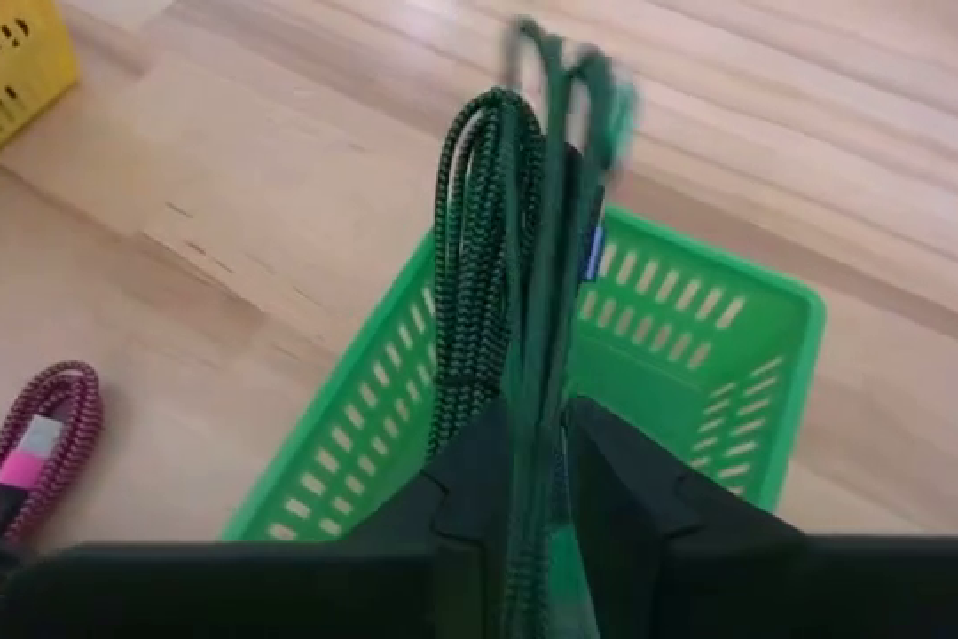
Q: Gripper fingertips — closer to the yellow basket @ (0, 63) or the green basket @ (698, 331)?
A: the green basket
B: the yellow basket
A: A
